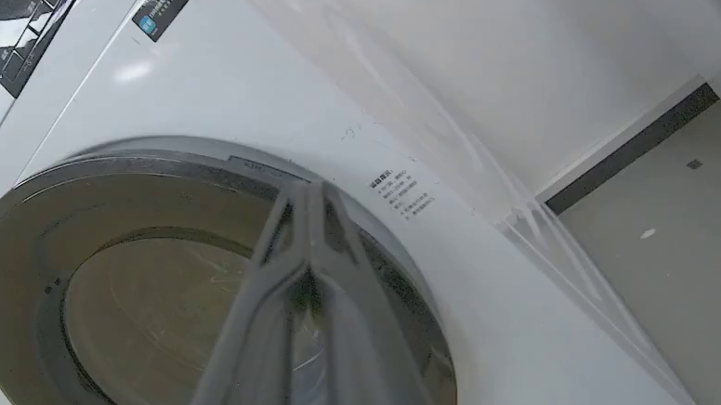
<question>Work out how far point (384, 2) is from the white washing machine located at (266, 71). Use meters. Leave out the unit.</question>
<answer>0.509</answer>
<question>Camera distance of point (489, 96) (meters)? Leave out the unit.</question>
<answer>0.843</answer>
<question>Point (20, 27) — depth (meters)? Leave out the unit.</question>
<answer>0.332</answer>
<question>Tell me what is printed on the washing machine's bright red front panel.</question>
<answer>The panel is white, not red; it has small dark text.</answer>
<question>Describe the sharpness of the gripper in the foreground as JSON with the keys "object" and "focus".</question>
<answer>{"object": "gripper", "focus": "blurry"}</answer>
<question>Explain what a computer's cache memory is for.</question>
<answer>Cache memory keeps frequently used data close to the processor so it can be accessed quickly.</answer>
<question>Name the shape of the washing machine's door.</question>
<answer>Round</answer>
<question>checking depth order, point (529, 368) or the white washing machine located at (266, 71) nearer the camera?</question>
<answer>white washing machine located at (266, 71)</answer>
